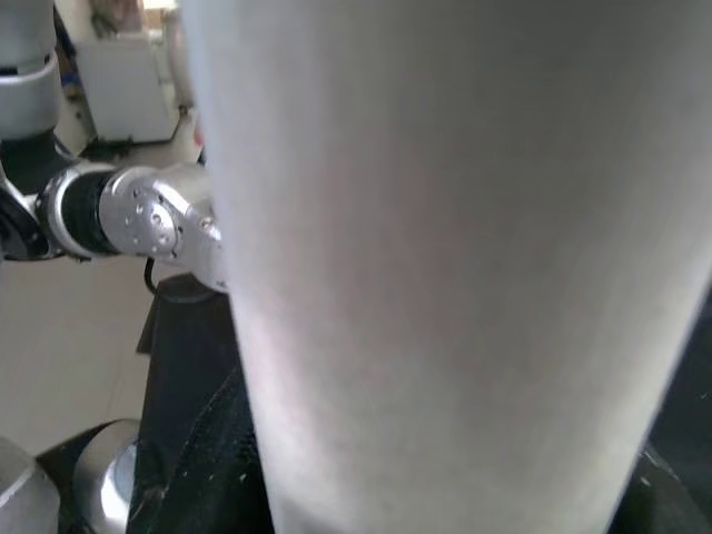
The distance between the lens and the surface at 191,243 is 0.28 m.
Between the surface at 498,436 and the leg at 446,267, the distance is 0.02 m.
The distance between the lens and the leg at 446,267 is 0.04 m.
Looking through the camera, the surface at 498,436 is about 0.05 m away.
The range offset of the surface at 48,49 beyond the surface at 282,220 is 0.24 m.
